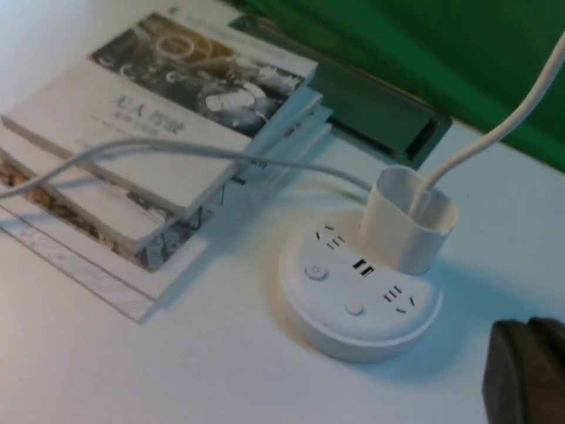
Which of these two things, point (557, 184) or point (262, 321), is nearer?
point (262, 321)

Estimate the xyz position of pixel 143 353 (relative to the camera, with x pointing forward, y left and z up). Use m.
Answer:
(0.385, 0.098, -0.100)

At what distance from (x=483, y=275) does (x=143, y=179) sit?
29.9 cm

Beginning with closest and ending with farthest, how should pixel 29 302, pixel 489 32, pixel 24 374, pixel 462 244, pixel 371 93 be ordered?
pixel 24 374 < pixel 29 302 < pixel 462 244 < pixel 489 32 < pixel 371 93

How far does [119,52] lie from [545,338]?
502mm

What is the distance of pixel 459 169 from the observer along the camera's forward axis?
540 mm

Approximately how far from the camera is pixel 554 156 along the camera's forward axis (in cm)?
54.8

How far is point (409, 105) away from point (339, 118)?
8.8 centimetres

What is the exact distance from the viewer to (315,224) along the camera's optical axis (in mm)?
434

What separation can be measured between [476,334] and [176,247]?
25.1 centimetres

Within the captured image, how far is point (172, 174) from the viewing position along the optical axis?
44.0cm

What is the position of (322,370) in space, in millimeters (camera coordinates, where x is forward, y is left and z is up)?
(388, -29, -116)

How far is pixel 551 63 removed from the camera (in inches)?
11.58

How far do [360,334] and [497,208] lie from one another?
224 millimetres

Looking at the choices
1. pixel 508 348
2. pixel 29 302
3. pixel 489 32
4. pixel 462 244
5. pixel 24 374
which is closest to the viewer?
pixel 508 348

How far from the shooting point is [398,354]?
1.293ft

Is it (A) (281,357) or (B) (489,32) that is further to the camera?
(B) (489,32)

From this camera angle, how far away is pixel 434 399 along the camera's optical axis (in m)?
0.381

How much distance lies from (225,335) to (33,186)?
0.198 m

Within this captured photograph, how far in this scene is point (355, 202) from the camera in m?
0.496

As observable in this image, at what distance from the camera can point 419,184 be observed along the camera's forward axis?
39.5cm

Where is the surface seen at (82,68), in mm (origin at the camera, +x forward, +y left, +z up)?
(505, 182, 132)

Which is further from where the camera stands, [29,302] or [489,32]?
[489,32]
